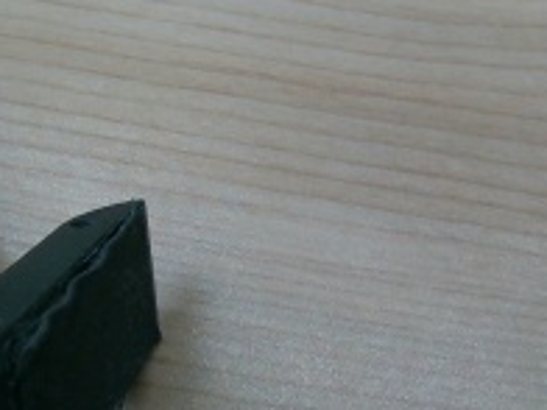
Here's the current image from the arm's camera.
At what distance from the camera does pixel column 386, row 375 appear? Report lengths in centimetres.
9.4 centimetres
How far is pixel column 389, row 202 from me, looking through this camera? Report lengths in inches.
4.3 inches
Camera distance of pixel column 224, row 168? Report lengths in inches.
4.6 inches
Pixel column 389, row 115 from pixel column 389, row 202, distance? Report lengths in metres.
0.019 metres
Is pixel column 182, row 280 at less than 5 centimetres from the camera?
No
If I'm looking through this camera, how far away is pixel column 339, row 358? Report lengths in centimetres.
9.7 centimetres
